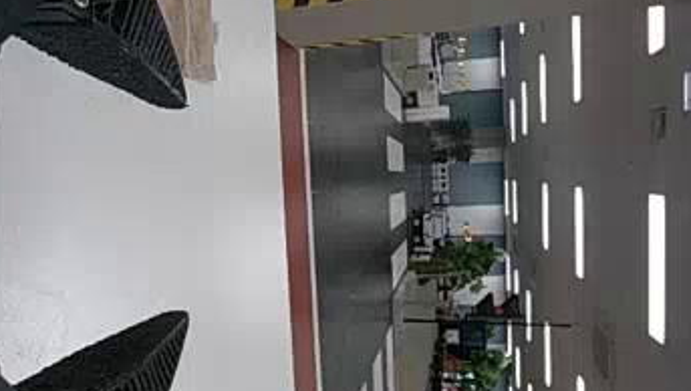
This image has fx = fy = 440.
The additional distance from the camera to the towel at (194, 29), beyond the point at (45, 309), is 6 in.
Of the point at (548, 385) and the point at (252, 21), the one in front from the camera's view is the point at (252, 21).
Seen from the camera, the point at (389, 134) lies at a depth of 281 in.
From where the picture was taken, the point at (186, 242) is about 17 in away.
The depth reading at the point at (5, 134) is 11 in.
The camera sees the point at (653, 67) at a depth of 143 in.
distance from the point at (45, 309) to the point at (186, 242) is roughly 6 in
